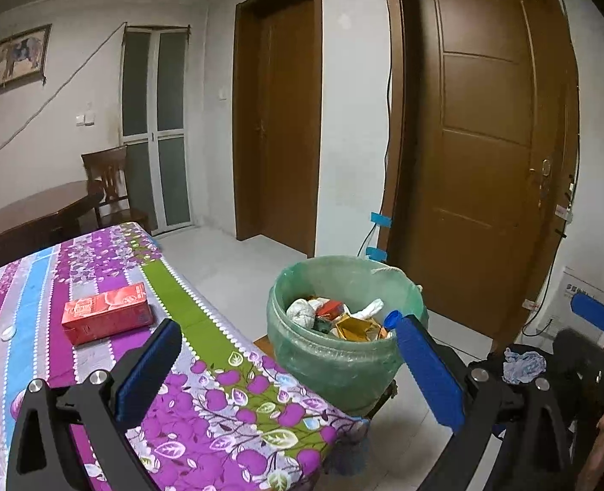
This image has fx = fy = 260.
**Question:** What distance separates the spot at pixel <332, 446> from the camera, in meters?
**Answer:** About 0.169 m.

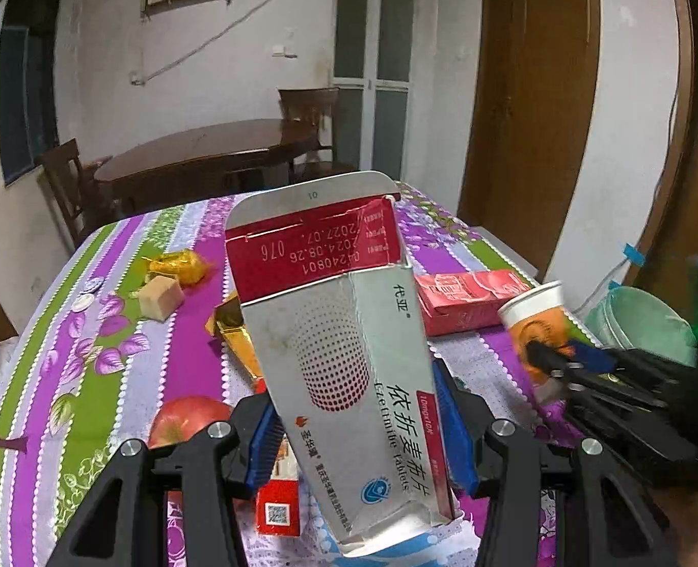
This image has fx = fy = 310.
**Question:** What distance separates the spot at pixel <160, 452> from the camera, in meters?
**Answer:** About 0.064 m.

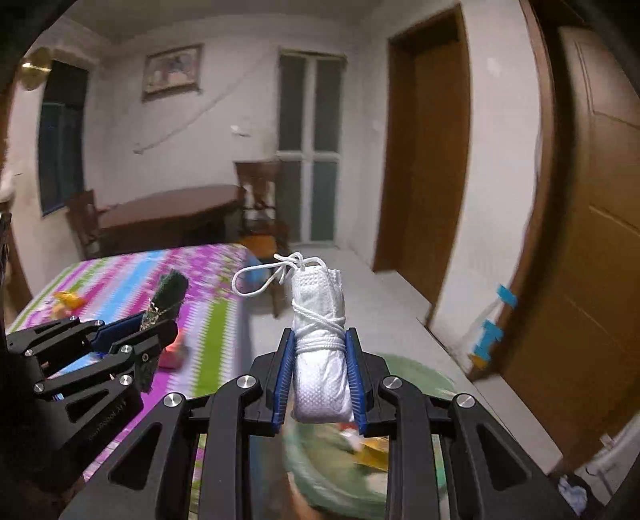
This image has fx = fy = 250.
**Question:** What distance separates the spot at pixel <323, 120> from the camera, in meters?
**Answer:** About 2.073 m.

